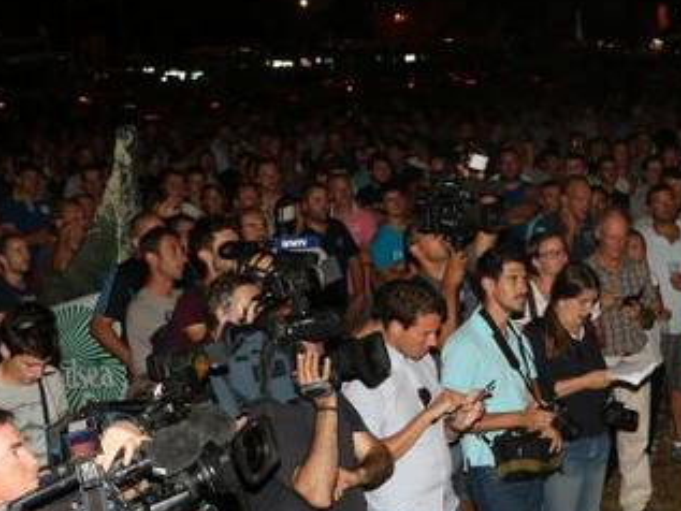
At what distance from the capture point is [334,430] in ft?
15.9

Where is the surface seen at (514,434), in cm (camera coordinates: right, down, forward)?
(83, 85, 602)

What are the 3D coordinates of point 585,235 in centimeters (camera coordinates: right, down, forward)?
(191, -16, 984)

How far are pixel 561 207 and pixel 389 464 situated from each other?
5.53 meters

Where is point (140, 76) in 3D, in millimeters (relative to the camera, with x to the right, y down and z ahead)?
(-7506, -6771, 48175)

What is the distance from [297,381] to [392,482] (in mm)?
1133

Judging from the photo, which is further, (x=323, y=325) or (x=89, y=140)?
(x=89, y=140)

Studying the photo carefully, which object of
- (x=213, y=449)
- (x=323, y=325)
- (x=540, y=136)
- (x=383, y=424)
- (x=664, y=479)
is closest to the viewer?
(x=213, y=449)

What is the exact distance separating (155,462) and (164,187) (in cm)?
897

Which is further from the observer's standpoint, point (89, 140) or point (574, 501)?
point (89, 140)

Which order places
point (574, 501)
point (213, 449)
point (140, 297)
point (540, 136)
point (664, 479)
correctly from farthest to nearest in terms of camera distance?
1. point (540, 136)
2. point (664, 479)
3. point (140, 297)
4. point (574, 501)
5. point (213, 449)

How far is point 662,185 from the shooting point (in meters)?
9.61

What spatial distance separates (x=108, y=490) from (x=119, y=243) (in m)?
6.55

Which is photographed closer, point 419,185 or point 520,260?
point 520,260

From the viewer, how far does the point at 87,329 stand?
828 centimetres

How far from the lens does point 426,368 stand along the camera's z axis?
19.1 feet

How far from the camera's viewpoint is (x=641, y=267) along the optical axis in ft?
28.3

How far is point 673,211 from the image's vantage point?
9.61 meters

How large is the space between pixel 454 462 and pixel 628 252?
2.52 meters

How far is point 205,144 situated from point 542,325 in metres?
14.2

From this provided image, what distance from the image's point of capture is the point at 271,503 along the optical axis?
5.12 metres

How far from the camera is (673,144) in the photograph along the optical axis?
15.9 meters

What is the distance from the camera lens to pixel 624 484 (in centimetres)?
875
